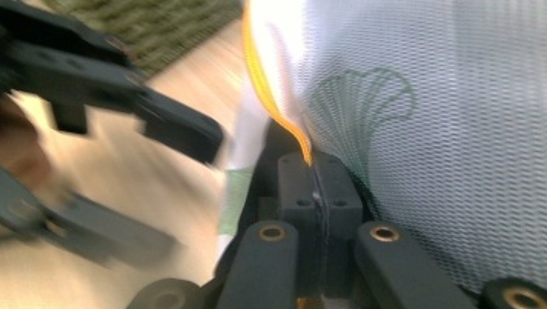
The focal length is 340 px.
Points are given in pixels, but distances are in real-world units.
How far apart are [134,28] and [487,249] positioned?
0.24 meters

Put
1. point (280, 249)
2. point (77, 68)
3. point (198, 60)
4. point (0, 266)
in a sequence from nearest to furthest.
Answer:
point (280, 249) < point (77, 68) < point (0, 266) < point (198, 60)

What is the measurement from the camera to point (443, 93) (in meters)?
0.07

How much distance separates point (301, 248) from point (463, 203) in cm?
3.7

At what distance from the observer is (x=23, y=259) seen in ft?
0.65

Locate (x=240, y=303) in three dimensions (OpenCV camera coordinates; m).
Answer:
(-0.005, 0.023, 0.052)

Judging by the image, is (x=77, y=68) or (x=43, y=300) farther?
(x=43, y=300)

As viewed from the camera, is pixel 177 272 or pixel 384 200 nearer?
pixel 384 200

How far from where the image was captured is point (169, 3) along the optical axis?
23.5cm

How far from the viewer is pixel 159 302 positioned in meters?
0.06

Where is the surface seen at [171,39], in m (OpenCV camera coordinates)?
(-0.076, -0.086, 0.250)

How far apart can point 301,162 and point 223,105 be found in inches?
5.40

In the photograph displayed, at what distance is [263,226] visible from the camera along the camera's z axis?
7.2 centimetres

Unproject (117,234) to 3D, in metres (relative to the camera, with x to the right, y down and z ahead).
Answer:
(-0.050, 0.025, 0.106)

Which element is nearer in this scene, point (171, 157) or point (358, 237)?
point (358, 237)

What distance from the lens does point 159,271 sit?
6.80 inches

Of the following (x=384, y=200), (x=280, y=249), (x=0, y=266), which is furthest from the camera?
(x=0, y=266)

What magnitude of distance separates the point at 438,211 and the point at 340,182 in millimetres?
24

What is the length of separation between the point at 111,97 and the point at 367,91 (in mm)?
107

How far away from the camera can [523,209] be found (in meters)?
0.06

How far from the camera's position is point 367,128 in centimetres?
8.6

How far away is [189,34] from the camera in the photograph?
25.7 centimetres
